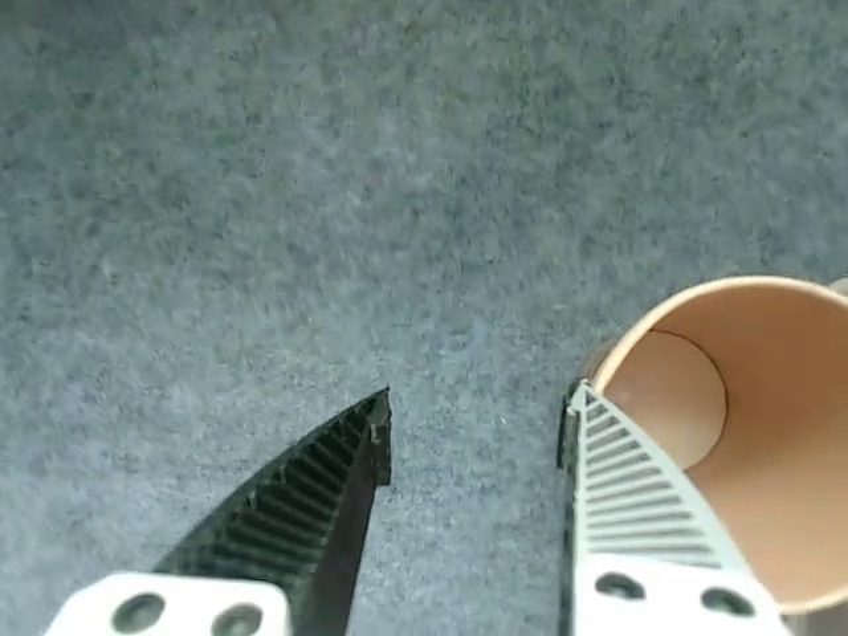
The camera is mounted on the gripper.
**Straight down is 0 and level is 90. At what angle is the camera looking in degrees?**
approximately 6°

